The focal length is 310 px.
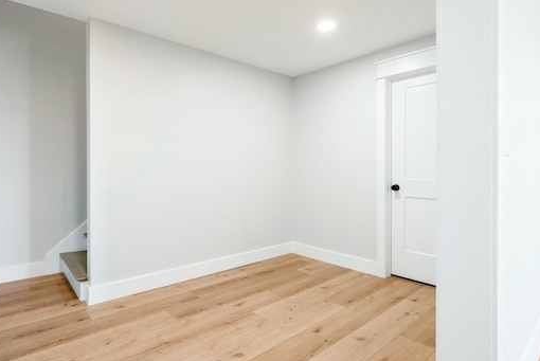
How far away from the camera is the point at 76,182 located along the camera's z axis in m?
3.31

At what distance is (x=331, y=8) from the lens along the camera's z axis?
2.39m

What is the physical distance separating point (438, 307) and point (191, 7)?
2482mm

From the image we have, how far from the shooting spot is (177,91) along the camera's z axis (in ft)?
9.89

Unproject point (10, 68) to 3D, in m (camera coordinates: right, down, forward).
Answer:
(-2.52, -1.09, 2.85)

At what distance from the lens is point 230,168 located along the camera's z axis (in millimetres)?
3511

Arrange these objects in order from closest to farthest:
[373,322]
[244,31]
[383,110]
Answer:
[373,322] < [244,31] < [383,110]

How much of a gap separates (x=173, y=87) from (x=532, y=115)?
8.92ft

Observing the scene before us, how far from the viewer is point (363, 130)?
3.44 metres

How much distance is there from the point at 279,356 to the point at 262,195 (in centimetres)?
218

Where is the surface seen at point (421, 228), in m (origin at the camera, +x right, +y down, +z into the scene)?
(1.51, 0.47, 3.18)

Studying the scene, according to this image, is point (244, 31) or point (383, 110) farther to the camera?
point (383, 110)

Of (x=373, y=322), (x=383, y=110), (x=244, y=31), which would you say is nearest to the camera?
(x=373, y=322)

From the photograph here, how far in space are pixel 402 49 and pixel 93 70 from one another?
113 inches

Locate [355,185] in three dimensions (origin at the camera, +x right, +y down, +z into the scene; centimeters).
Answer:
(95, 6, 354)

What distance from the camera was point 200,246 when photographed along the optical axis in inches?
127

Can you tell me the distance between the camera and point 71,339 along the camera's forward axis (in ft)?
6.47

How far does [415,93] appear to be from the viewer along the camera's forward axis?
316 centimetres

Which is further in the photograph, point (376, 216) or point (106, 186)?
point (376, 216)

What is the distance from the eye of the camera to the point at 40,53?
302 centimetres

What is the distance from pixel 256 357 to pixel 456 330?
1.14 m

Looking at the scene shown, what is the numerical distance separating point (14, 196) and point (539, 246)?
4222mm

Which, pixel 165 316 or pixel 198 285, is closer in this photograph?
pixel 165 316
